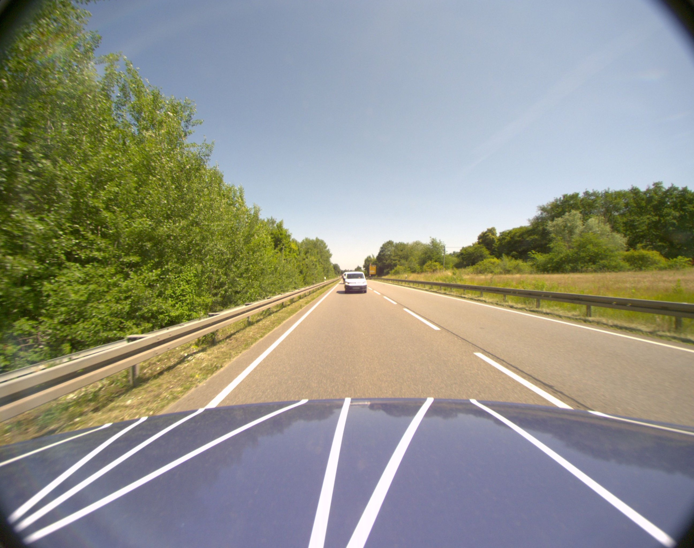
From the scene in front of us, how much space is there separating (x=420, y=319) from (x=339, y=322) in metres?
2.85

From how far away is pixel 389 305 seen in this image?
40.8 ft

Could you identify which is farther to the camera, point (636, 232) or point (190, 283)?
point (636, 232)

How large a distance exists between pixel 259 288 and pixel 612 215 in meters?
63.2

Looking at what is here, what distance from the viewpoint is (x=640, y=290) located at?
32.4ft

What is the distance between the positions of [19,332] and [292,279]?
1881cm

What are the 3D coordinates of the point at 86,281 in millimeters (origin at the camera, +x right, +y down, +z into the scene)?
(-5010, 91, 4665)

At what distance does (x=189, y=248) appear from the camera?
6984mm

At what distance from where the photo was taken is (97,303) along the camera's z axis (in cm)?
415

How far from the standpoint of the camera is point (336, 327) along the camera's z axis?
301 inches

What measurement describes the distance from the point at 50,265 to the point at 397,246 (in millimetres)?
74687

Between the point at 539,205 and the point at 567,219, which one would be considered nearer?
the point at 567,219

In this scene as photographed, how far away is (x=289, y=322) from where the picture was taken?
8.81m

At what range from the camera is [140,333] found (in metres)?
5.37

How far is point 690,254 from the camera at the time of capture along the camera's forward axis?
126ft

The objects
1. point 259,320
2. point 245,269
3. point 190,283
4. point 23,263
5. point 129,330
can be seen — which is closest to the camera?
point 23,263

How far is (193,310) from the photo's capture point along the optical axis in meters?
7.57

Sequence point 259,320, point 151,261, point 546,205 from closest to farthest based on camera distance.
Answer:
point 151,261
point 259,320
point 546,205

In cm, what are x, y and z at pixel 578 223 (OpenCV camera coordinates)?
(3898, -892, 4125)

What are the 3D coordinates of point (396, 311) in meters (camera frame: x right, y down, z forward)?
(2.04, 1.49, 10.34)

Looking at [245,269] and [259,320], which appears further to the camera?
[245,269]

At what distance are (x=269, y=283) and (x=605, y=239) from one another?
143 feet

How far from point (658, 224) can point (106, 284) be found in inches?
2802
